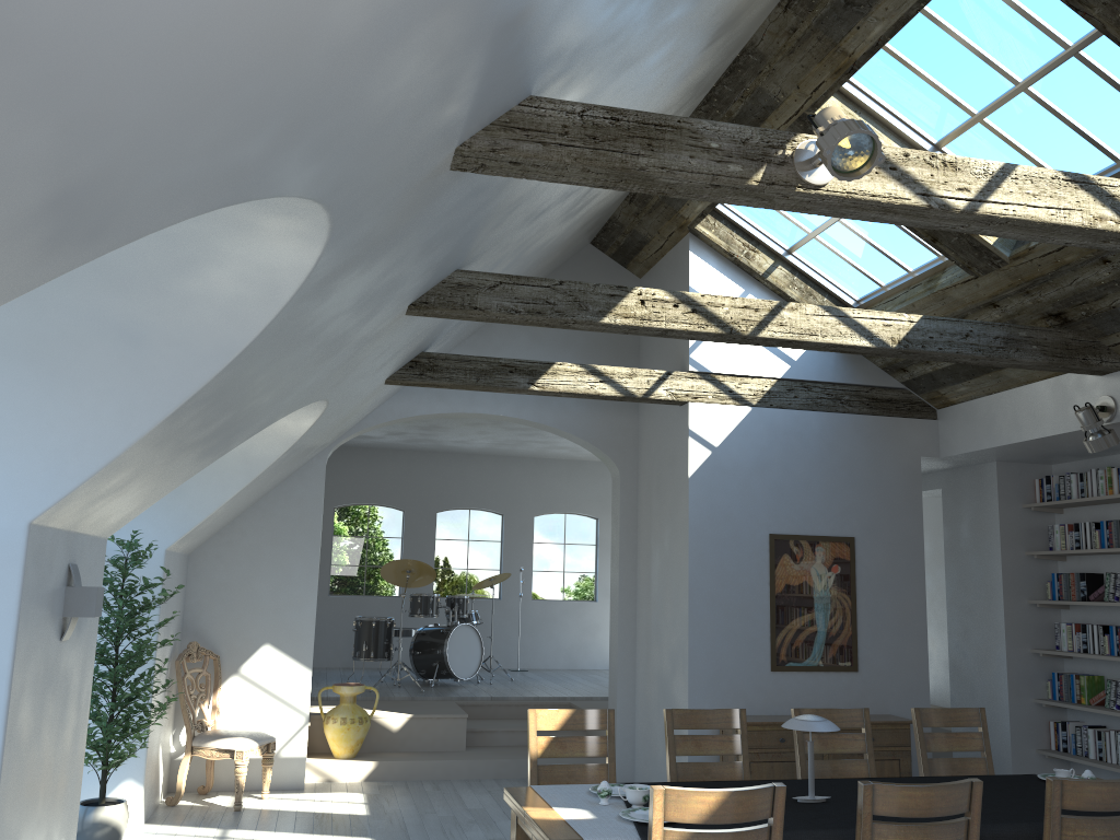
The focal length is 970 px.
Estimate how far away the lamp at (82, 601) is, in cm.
419.1
